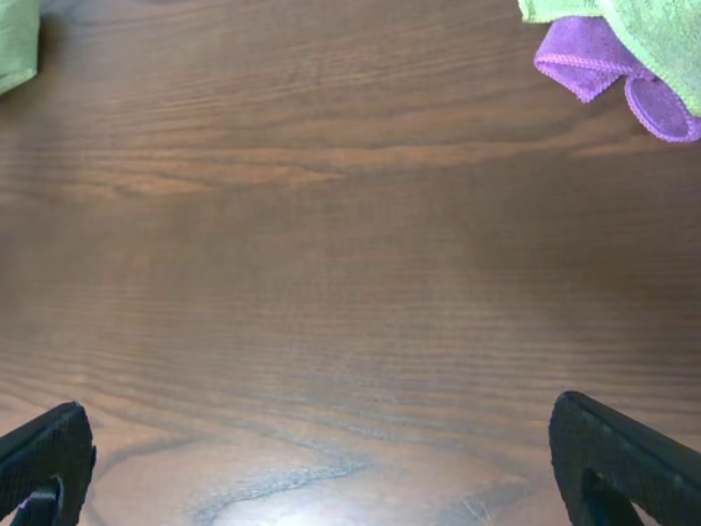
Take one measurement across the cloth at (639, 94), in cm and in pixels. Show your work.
True span ≈ 10.3 cm
Endpoints: (549, 29), (700, 137)
Apparent span = √((700 - 549)² + (137 - 29)²) = 186 px
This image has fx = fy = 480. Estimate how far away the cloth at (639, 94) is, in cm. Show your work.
Distance from the camera = focal length · true span / apparent span = 480 · 10.3 / 186 = 26.6 cm
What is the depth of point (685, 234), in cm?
23.9
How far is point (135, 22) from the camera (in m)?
0.481
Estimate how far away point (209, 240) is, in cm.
35.1
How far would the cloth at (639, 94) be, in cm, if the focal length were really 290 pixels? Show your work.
Distance from the camera = focal length · true span / apparent span = 290 · 10.3 / 186 = 16.1 cm
